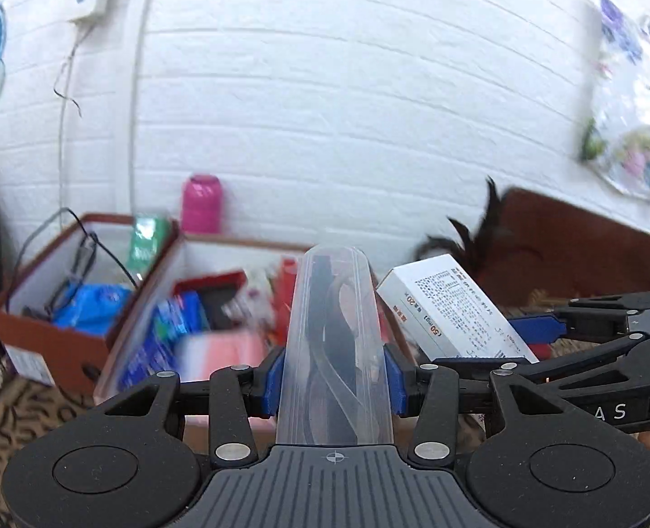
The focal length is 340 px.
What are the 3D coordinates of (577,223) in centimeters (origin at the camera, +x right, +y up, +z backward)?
(54.6, 9.2, -58.2)

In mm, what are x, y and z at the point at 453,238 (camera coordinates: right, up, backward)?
(236, 48, -593)

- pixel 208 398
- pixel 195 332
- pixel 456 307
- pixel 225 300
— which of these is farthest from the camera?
pixel 225 300

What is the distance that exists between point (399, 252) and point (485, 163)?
226 millimetres

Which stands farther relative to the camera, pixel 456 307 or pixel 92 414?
pixel 456 307

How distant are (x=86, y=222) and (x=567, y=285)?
100.3 cm

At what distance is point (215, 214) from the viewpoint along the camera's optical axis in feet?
1.560

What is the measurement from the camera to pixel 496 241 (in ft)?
1.909

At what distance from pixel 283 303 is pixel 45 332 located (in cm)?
26.2

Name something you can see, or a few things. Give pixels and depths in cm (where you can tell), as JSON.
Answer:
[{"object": "cardboard container", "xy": [147, 291], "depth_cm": 32.0}, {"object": "red box", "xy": [211, 286], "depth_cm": 42.2}, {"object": "blue packet", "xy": [178, 322], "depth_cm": 31.1}, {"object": "medicine box", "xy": [450, 308], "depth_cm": 17.4}, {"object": "clear plastic case", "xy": [334, 350]}]

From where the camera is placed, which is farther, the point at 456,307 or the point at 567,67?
the point at 567,67

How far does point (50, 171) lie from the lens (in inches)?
17.61

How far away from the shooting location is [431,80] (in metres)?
0.462

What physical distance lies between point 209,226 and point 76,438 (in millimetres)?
451

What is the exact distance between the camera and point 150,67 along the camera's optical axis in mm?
407

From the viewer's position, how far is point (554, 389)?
10.3 cm

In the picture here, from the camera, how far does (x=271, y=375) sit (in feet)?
0.350

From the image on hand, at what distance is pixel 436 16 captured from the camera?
16.19 inches
